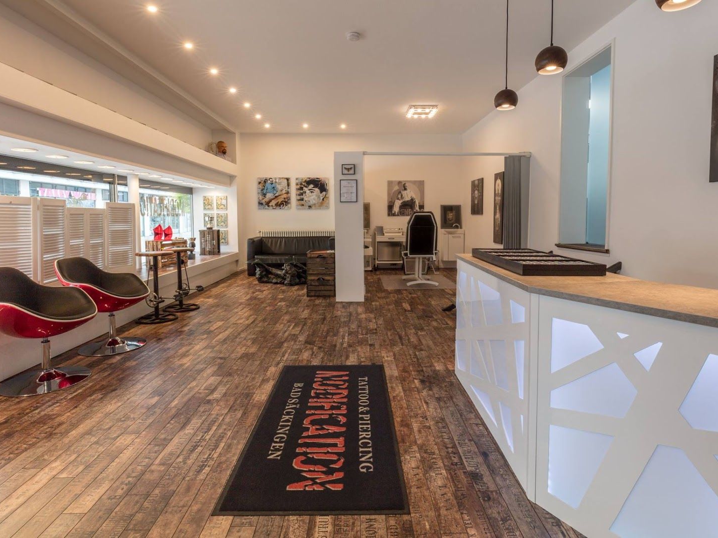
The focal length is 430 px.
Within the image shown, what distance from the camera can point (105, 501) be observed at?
1949 millimetres

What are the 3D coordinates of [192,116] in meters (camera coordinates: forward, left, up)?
(8.27, 3.23, 2.96)

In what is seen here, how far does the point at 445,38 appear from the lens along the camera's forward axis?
4.80 metres

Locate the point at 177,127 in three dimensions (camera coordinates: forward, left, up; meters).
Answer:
(7.69, 3.27, 2.55)

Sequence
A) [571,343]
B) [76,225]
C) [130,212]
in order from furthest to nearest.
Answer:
[130,212], [76,225], [571,343]

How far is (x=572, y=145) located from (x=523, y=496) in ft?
15.2

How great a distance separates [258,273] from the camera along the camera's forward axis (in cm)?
846

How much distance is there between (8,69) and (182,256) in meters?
3.51

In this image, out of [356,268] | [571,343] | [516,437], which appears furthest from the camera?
[356,268]

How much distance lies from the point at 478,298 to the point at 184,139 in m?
7.06

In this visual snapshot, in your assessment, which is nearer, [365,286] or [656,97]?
[656,97]

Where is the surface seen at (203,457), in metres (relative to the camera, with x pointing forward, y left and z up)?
(2.32, 0.85, -1.02)

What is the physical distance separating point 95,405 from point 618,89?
5344 mm

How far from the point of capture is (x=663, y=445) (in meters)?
1.41

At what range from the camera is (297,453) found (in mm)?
2332

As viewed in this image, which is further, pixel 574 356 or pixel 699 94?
pixel 699 94

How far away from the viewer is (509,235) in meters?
6.41

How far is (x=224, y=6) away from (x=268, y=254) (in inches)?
216

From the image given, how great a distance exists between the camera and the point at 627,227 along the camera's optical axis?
4176 mm

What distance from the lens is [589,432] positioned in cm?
167

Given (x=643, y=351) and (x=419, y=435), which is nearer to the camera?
(x=643, y=351)

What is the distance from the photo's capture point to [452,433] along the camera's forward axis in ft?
8.41

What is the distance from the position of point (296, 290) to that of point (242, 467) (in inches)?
214
